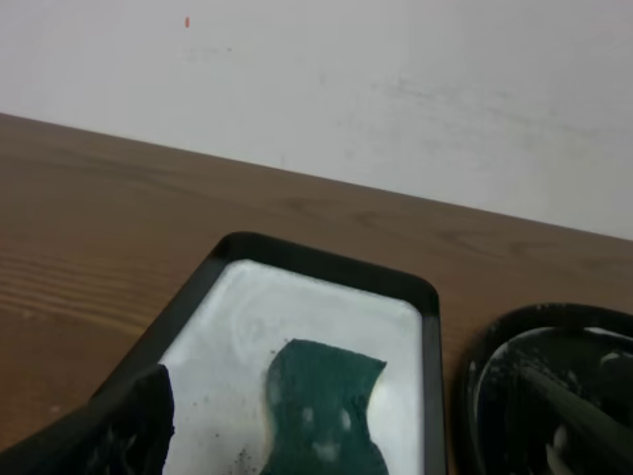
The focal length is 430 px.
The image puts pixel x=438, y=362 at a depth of 0.312 m.
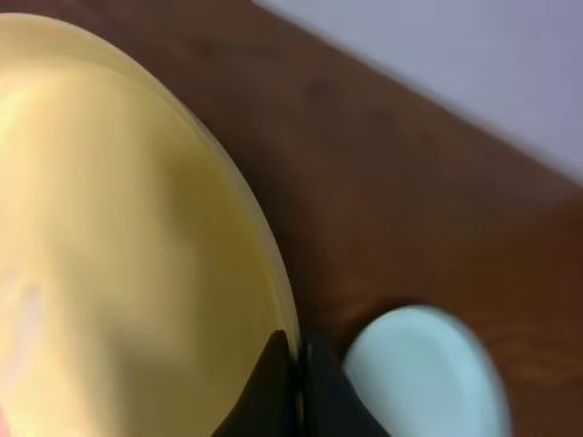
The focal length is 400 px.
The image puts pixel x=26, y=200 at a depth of 0.122 m.
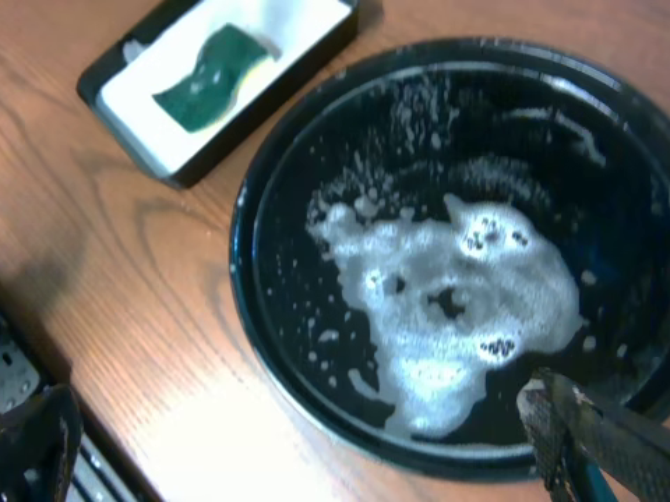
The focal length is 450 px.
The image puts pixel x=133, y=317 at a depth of 0.406 m.
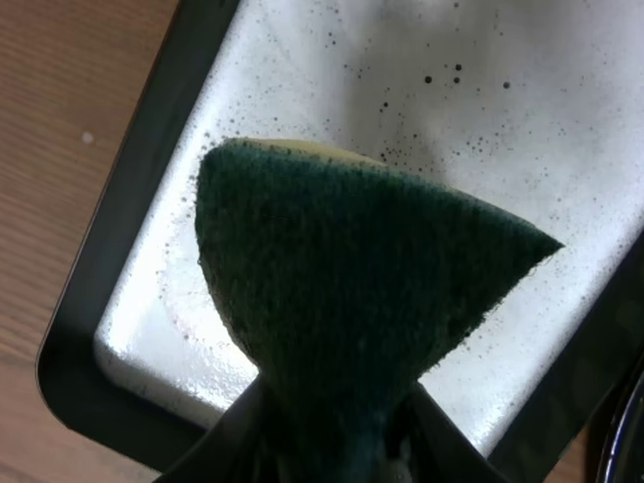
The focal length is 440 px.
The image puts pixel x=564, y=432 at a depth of 0.156 m.
